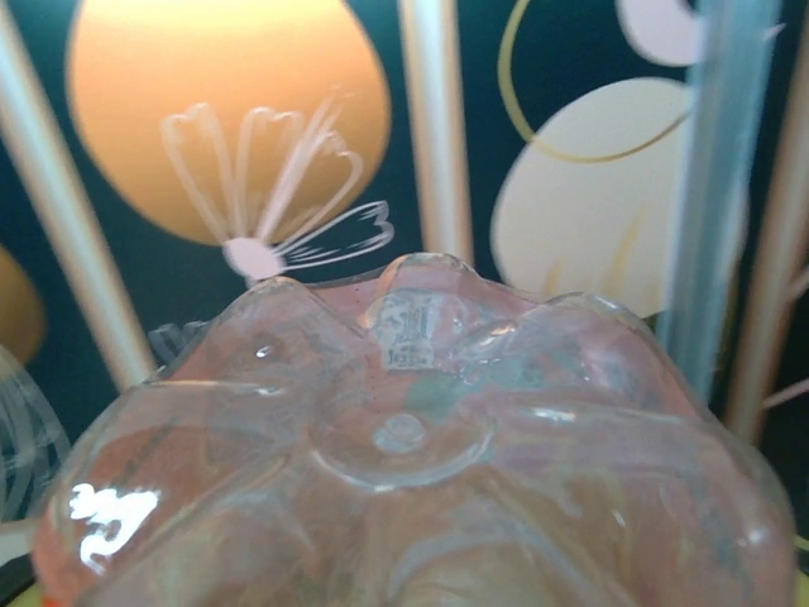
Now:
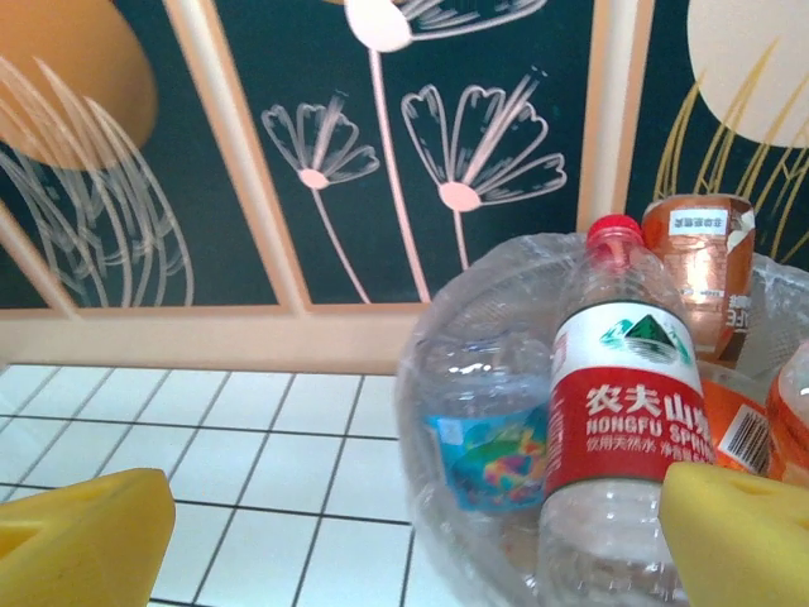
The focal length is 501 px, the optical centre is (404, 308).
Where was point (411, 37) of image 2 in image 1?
[281, 267]
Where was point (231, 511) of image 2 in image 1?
out of view
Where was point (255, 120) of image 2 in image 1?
[143, 337]
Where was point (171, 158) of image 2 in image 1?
[54, 375]
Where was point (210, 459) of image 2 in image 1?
out of view
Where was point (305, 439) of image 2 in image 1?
out of view
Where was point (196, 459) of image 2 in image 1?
out of view
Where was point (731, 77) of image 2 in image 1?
[532, 283]
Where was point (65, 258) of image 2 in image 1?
out of view
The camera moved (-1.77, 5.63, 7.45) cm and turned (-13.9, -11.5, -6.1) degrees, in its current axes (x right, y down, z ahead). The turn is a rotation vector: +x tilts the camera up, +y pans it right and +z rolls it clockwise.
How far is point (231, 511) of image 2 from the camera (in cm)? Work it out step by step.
Same point in image 1: out of view, so can't triangulate
Estimated depth ≈ 54.1 cm
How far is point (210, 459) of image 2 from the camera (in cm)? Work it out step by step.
Same point in image 1: out of view, so can't triangulate
Estimated depth ≈ 59.9 cm
